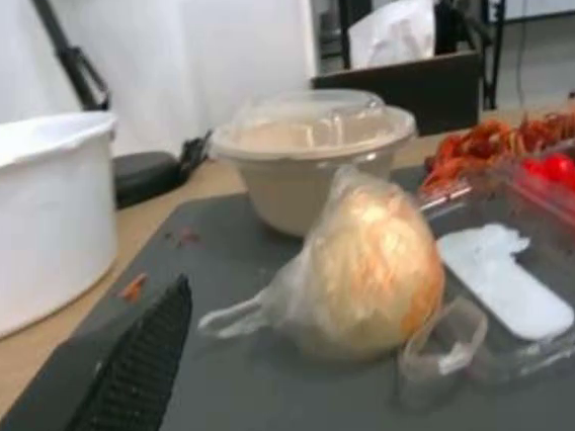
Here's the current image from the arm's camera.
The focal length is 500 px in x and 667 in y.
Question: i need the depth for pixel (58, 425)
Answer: about 81 millimeters

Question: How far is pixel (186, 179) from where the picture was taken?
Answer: about 665 millimeters

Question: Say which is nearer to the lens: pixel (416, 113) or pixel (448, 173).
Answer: pixel (448, 173)

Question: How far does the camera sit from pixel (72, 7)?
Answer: about 763 millimeters

